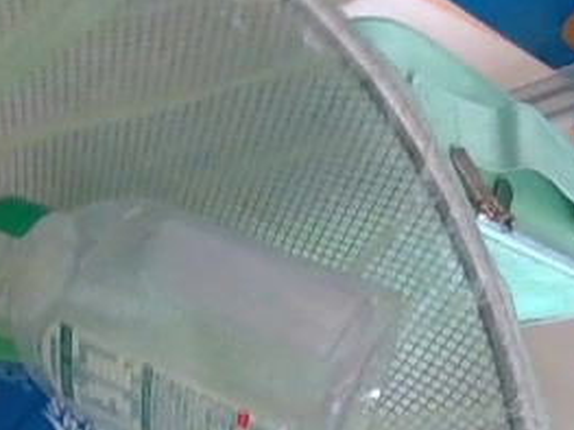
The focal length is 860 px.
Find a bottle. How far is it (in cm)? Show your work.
Pixel: (188, 335)
Opposite edges: (90, 410), (183, 215)
Apparent size = sqrt((183 - 90)**2 + (410 - 215)**2) = 216 px
Real size ~ 6.7 cm
Depth = focal length * real size / apparent size = 860 * 6.7 / 216 = 26.7 cm
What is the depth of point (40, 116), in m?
0.266
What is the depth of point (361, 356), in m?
0.250
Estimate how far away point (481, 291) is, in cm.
24.7
